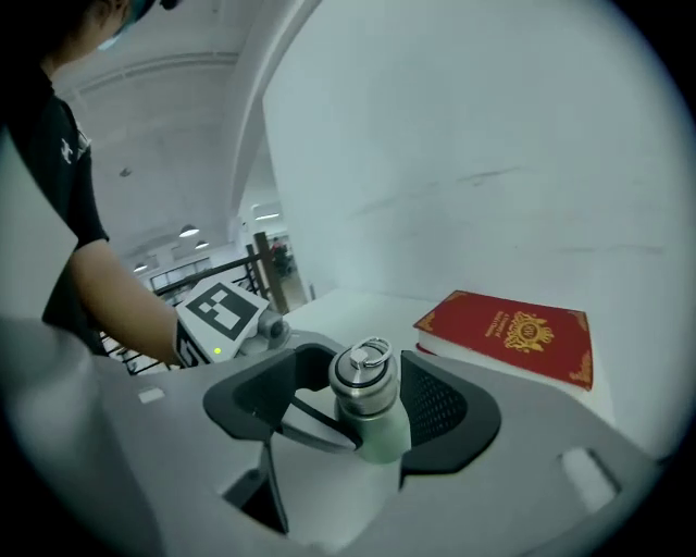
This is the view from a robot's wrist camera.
1. Camera-to-point (357, 370) range in millimeters? Just the number.
106
2. Camera-to-point (395, 232) range in millimeters? Just the number.
439
3. Camera-to-point (346, 287) range in millimeters? Just the number.
694
4. Camera-to-point (255, 176) range in millimeters? Just the number.
3626
5. Camera-to-point (372, 295) range in millimeters? Just the number.
563
6. Camera-to-point (446, 350) range in millimeters? Just the number.
224
